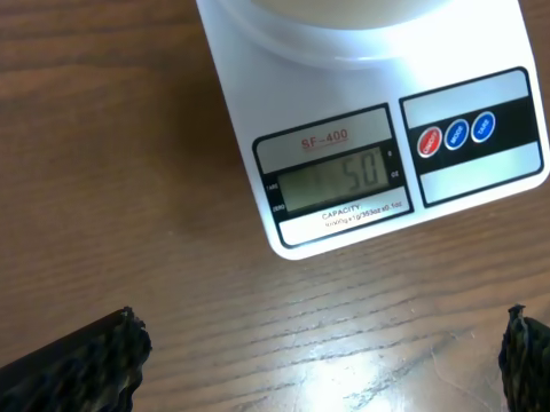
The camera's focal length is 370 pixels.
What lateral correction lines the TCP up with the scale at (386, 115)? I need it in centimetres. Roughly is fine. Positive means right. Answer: 3
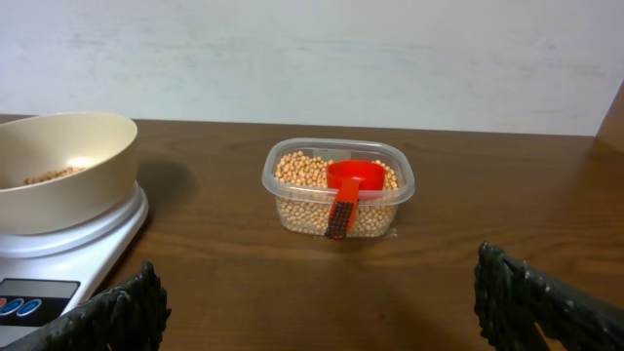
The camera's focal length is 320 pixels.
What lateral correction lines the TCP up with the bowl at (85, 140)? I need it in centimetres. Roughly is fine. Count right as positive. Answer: -27
